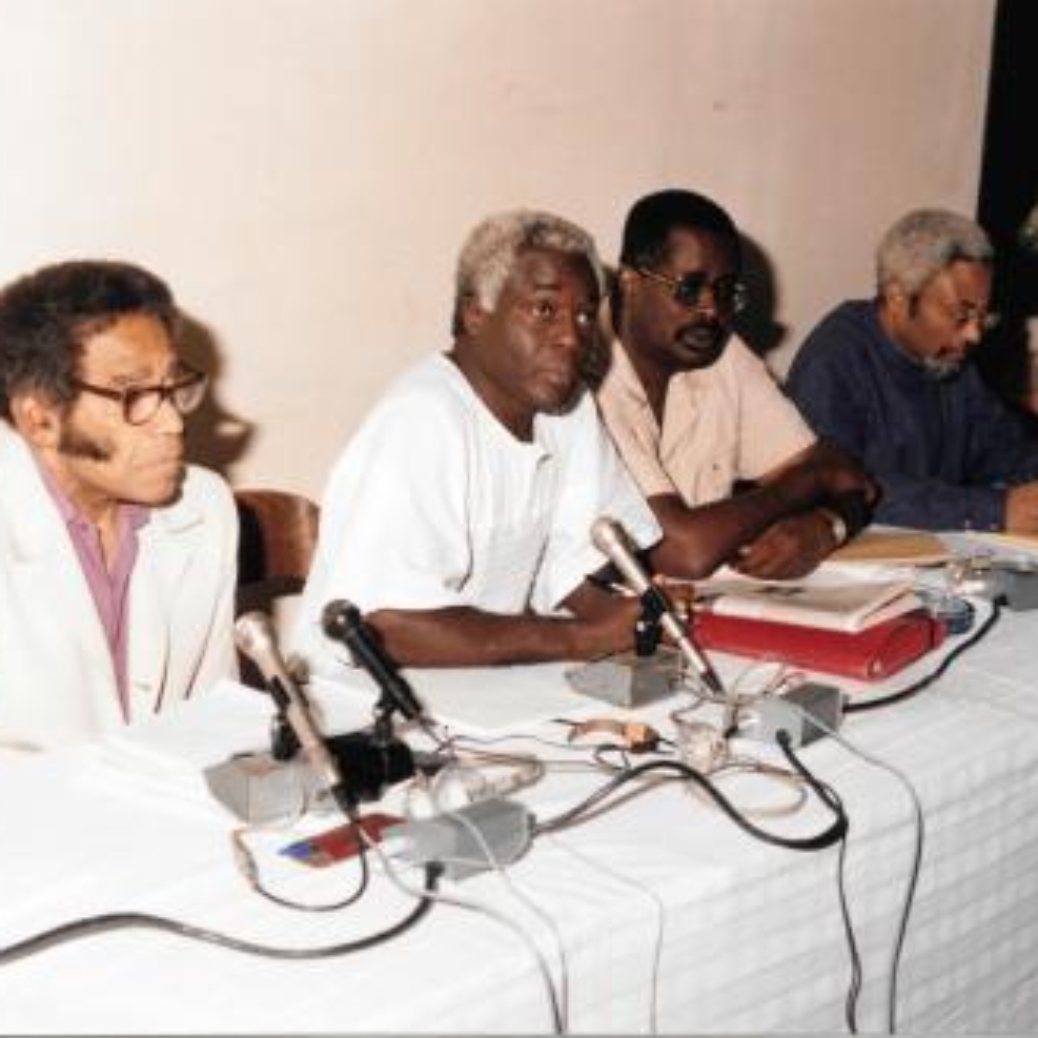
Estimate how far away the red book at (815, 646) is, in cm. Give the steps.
Edges: (696, 639), (946, 638)
True span parallel to the image plane ~ 33.7 cm
Span in pixels = sqrt((946 - 696)**2 + (639 - 638)**2) = 250 px
Focal length ~ 1690 px
Distance = focal length * true span / span in pixels = 1690 * 33.7 / 250 = 227.8 cm
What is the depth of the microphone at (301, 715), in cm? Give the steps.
Edges: (244, 614), (347, 816)
True span parallel to the image plane ~ 22.7 cm
Span in pixels = sqrt((347 - 244)**2 + (816 - 614)**2) = 227 px
Distance = focal length * true span / span in pixels = 1690 * 22.7 / 227 = 169.0 cm
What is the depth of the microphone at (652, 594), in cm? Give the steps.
Edges: (596, 520), (724, 692)
True span parallel to the image plane ~ 25.0 cm
Span in pixels = sqrt((724 - 596)**2 + (692 - 520)**2) = 214 px
Distance = focal length * true span / span in pixels = 1690 * 25.0 / 214 = 197.4 cm
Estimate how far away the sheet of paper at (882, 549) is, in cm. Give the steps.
Edges: (836, 550), (953, 555)
True span parallel to the image plane ~ 19.9 cm
Span in pixels = sqrt((953 - 836)**2 + (555 - 550)**2) = 117 px
Distance = focal length * true span / span in pixels = 1690 * 19.9 / 117 = 287.4 cm
